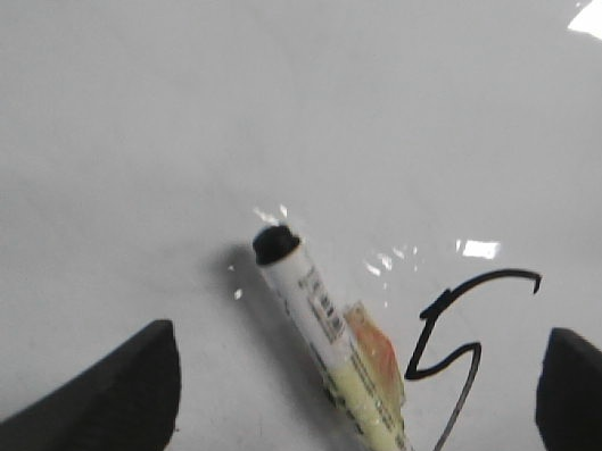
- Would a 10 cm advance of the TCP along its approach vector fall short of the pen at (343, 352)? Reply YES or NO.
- NO
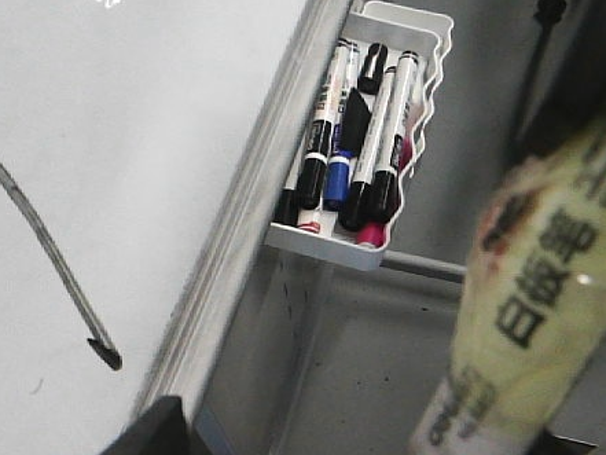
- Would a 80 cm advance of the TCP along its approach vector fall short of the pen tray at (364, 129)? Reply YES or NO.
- NO
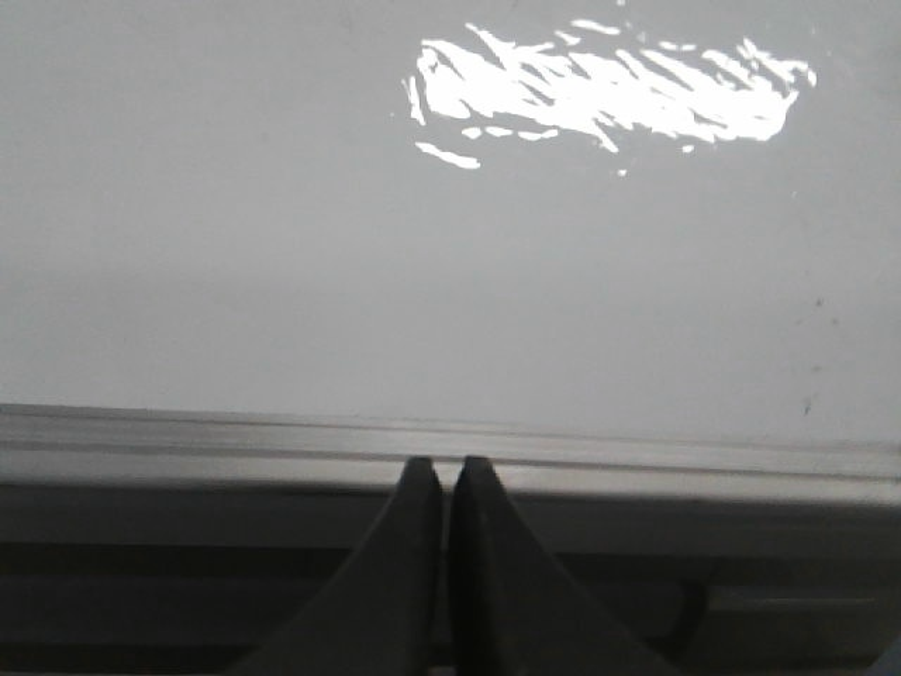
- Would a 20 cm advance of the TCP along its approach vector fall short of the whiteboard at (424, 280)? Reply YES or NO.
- NO
